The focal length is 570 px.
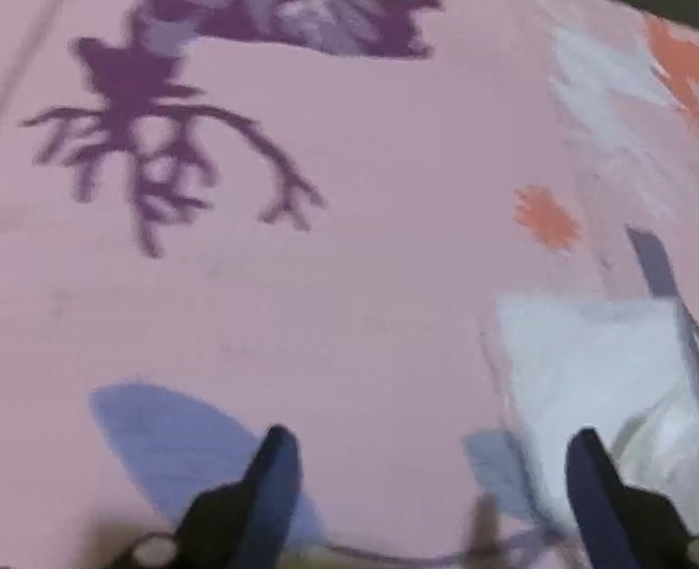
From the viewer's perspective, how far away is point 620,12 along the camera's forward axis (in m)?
0.370

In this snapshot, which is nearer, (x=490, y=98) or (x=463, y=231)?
(x=463, y=231)

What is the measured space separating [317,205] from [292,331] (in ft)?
0.150

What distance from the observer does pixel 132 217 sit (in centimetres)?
16.1

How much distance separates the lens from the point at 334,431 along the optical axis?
150 millimetres

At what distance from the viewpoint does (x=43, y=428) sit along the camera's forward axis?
12.6 cm

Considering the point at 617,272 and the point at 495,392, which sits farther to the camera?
the point at 617,272

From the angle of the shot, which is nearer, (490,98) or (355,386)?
(355,386)

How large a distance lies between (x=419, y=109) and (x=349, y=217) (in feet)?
0.226

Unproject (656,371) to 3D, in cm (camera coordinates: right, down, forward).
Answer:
(11.9, 3.4, 19.5)

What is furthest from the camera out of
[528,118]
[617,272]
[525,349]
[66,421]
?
[528,118]

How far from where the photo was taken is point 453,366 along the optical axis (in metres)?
0.171

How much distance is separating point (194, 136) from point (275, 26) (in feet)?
0.250

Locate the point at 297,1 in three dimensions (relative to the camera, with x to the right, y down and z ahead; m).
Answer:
(-0.027, -0.131, 0.239)

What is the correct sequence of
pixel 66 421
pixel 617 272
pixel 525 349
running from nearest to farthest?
pixel 66 421 → pixel 525 349 → pixel 617 272

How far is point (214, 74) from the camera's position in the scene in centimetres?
19.9

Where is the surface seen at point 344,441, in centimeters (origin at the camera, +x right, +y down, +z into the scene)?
(-0.2, 4.2, 14.9)

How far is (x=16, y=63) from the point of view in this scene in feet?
0.570

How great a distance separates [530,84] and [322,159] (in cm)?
13.4

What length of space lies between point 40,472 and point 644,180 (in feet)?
0.927

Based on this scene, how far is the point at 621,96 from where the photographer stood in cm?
29.5

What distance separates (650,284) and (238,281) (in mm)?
170

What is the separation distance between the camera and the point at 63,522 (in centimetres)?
11.6
